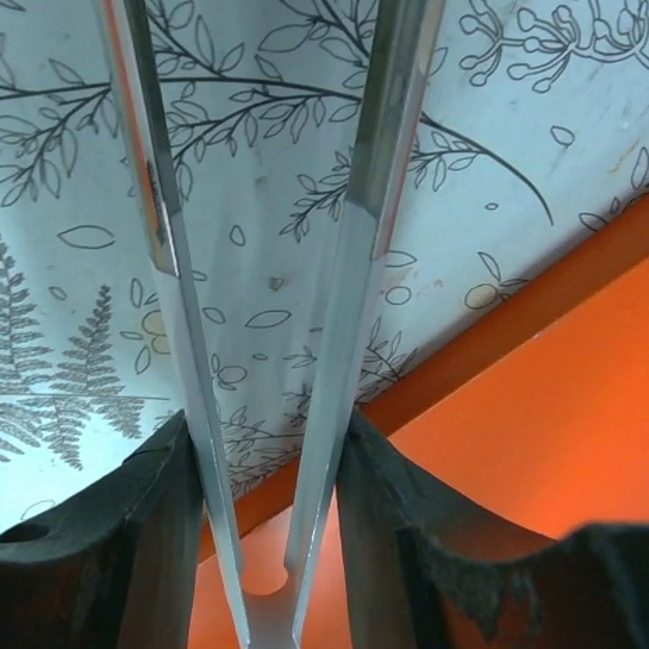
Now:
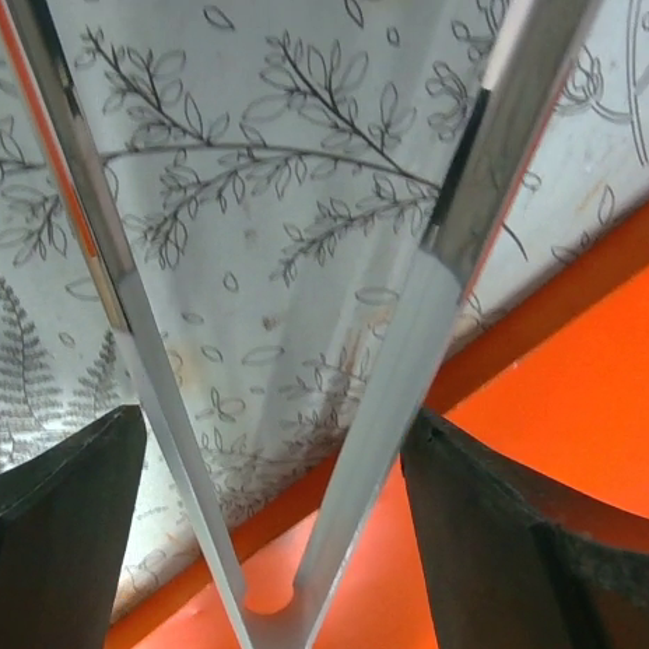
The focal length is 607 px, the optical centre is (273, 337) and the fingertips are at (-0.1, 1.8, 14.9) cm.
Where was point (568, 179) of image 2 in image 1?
[602, 136]
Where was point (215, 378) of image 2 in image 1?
[217, 342]
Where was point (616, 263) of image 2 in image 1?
[642, 234]
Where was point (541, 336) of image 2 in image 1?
[559, 311]
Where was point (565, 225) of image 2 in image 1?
[595, 188]
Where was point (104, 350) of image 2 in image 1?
[98, 306]
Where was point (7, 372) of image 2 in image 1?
out of view
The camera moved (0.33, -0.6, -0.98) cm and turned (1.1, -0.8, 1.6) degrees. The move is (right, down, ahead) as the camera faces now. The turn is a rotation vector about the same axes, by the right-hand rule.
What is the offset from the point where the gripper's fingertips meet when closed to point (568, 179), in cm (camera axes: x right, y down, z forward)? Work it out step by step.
Match in image 1: (602, 136)
Lens distortion: small
Corrected for the turn = (602, 136) rotated by (-1.1, 0.8, -1.6) degrees = (605, 138)
Shift in y = 138 - 179 = -41 px
Pixels from centre = 138 - 337 = -199 px
Depth = (focal length * move down - pixels from centre * move ahead) / shift = (607 * (-0.6) - (-199) * (-0.98)) / (-41) = (-364.2 - 195.02) / (-41) = -559.22 / (-41) = 13.6 cm
Right of the camera = (x - centre x) * depth / focal length = (568 - 273) * 13.6 / 607 = 6.6 cm
Down from the camera = (y - centre y) * depth / focal length = (179 - 337) * 13.6 / 607 = -3.5 cm
Offset = (right, down, depth) - fingertips = (6.6, -3.5, 13.6) - (-0.1, 1.8, 14.9) = (6.7, -5.3, -1.3) cm
If I closed now, would that point be between the fingertips? no
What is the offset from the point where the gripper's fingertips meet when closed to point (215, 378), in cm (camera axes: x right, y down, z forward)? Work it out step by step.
Match in image 1: (217, 342)
Lens distortion: small
Corrected for the turn = (217, 342) rotated by (-1.1, 0.8, -1.6) degrees = (226, 355)
Shift in y = 355 - 378 = -23 px
Pixels from centre = 355 - 337 = 18 px
Depth = (focal length * move down - pixels from centre * move ahead) / shift = (607 * (-0.6) - 18 * (-0.98)) / (-23) = (-364.2 - (-17.64)) / (-23) = -346.56 / (-23) = 15.1 cm
Right of the camera = (x - centre x) * depth / focal length = (215 - 273) * 15.1 / 607 = -1.4 cm
Down from the camera = (y - centre y) * depth / focal length = (378 - 337) * 15.1 / 607 = 1.0 cm
Offset = (right, down, depth) - fingertips = (-1.4, 1.0, 15.1) - (-0.1, 1.8, 14.9) = (-1.3, -0.8, 0.2) cm
If I closed now, would that point be between the fingertips? maybe
